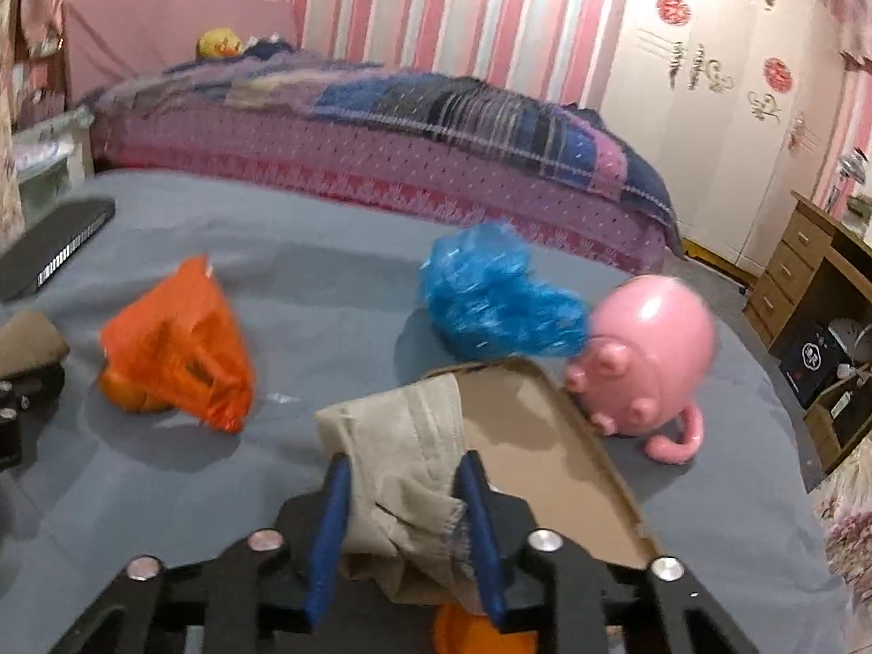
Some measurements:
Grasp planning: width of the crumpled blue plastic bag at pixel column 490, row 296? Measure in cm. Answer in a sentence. I'd put it at 7.4 cm.
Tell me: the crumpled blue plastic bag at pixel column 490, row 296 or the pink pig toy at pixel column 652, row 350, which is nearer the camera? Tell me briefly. Closer: the pink pig toy
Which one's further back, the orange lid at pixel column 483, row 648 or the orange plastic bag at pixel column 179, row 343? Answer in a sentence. It's the orange plastic bag.
